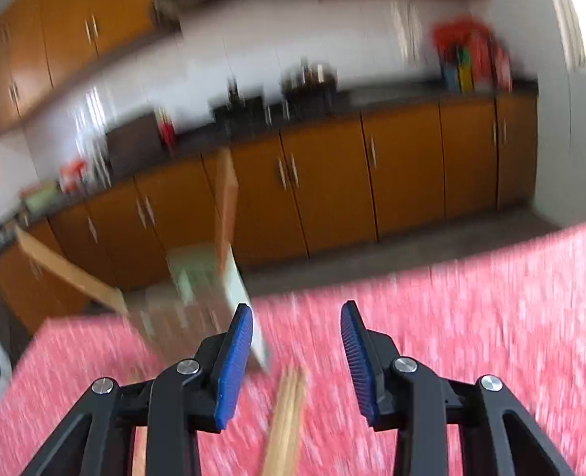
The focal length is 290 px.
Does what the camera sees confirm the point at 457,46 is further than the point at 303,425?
Yes

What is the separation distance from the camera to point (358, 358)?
3.38 inches

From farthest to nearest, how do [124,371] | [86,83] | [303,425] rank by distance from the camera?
[86,83] → [124,371] → [303,425]

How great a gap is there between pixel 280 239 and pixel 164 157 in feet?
2.46

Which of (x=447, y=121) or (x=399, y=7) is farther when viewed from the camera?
(x=399, y=7)

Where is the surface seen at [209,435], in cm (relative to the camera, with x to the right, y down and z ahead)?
(-9.1, 21.3, 25.6)

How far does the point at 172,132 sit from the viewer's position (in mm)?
1670

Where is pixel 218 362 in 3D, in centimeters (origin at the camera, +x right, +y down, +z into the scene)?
(-2.3, 3.8, 8.1)

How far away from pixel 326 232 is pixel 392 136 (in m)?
0.58

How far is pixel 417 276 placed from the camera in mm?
409

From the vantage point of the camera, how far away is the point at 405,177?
1371mm

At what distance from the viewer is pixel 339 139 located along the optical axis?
1.27 m

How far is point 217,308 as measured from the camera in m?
0.26

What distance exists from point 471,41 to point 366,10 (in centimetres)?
68.5

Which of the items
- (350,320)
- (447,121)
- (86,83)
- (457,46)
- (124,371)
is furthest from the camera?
(86,83)

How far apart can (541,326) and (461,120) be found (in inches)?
51.50

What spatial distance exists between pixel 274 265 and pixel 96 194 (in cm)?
107.0

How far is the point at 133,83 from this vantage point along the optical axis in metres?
1.56

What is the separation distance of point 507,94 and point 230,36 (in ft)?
5.41

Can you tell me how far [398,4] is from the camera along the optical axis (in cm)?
137.4

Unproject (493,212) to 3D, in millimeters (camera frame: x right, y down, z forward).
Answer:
(1253, -160, 1531)

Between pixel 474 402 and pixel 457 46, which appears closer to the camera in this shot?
pixel 474 402

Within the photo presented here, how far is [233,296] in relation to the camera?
26.8cm
